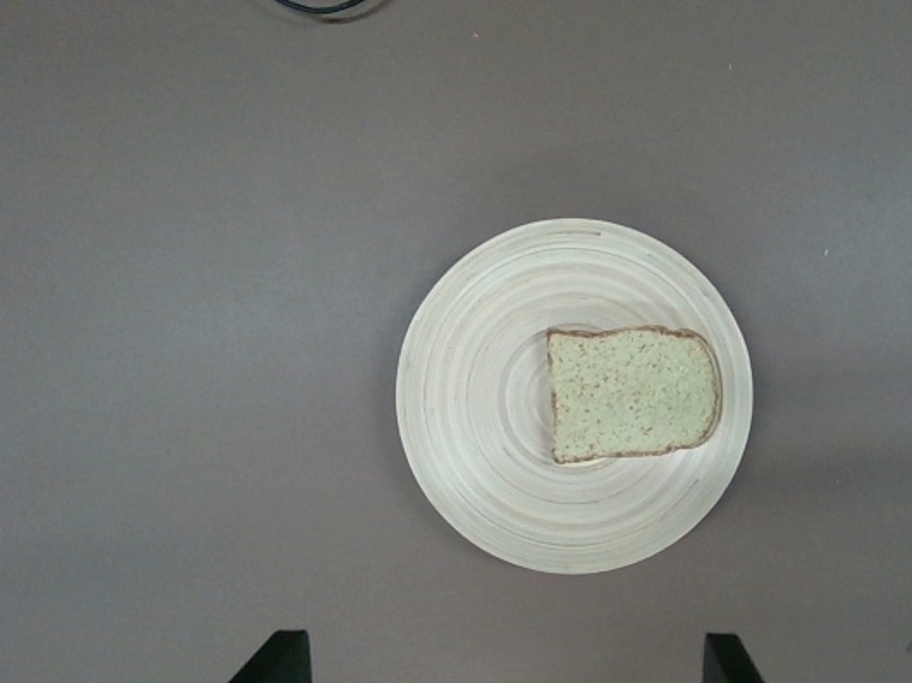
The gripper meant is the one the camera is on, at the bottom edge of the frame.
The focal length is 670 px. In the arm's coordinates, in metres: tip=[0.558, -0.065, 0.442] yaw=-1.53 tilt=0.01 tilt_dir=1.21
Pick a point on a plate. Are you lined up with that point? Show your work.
Plate: at (472, 394)
Where the gripper would land: (542, 448)
Offset right in the image ≈ -0.060 m
Offset up in the image ≈ 0.049 m
Image right, in the arm's axes = (cos(yaw), sin(yaw)) = (cos(-1.53), sin(-1.53)) = (0.041, -0.999)
Image up, in the arm's axes = (-sin(yaw), cos(yaw)) = (0.999, 0.041)
Move = offset right × image right + offset up × image up = -0.060 × (0.041, -0.999) + 0.049 × (0.999, 0.041) = (0.046, 0.062) m
Goal = tip + move = (0.558, -0.065) + (0.046, 0.062) = (0.604, -0.003) m
Distance to move = √(0.046² + 0.062²) = 0.077 m
Lined up (within 0.02 m)? 0.077 ≥ 0.02, so no
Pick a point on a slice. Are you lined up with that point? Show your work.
Slice: at (634, 387)
Where the gripper would land: (542, 448)
Offset right in the image ≈ 0.079 m
Offset up in the image ≈ 0.054 m
Image right, in the arm's axes = (cos(yaw), sin(yaw)) = (cos(-1.53), sin(-1.53)) = (0.041, -0.999)
Image up, in the arm's axes = (-sin(yaw), cos(yaw)) = (0.999, 0.041)
Move = offset right × image right + offset up × image up = 0.079 × (0.041, -0.999) + 0.054 × (0.999, 0.041) = (0.057, -0.077) m
Goal = tip + move = (0.558, -0.065) + (0.057, -0.077) = (0.615, -0.142) m
Distance to move = √(0.057² + (-0.077)²) = 0.096 m
Lined up (within 0.02 m)? 0.096 ≥ 0.02, so no
